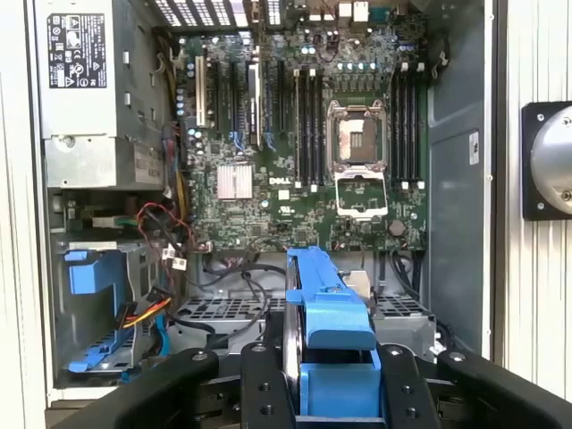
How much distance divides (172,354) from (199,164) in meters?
0.236

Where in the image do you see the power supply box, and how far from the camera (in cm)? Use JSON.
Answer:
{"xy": [85, 90], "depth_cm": 31.4}

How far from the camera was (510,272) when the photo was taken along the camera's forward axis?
49.9 centimetres

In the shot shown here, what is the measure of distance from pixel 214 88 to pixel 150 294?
0.275m

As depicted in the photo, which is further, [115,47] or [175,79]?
[175,79]

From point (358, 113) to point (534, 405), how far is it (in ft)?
1.392

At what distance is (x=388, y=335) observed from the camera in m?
0.389

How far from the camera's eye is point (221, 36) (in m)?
0.458

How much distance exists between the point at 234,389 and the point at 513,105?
557 mm

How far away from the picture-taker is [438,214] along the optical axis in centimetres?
44.1

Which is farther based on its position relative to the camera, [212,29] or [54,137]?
[212,29]

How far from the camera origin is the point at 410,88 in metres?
0.461

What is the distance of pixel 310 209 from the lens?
1.550 ft

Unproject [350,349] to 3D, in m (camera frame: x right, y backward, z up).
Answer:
(0.019, -0.102, -0.038)

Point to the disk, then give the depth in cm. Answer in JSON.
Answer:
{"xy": [332, 331], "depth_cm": 9.7}

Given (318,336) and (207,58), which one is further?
(207,58)

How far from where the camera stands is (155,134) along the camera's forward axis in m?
0.411

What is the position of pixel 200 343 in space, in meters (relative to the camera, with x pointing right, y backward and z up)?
(-0.094, -0.389, -0.137)

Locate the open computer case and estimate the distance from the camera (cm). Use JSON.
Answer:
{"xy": [457, 180], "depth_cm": 38.3}

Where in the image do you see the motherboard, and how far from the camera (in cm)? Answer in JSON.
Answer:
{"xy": [296, 161], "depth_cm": 46.7}

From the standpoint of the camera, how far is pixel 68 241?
335mm
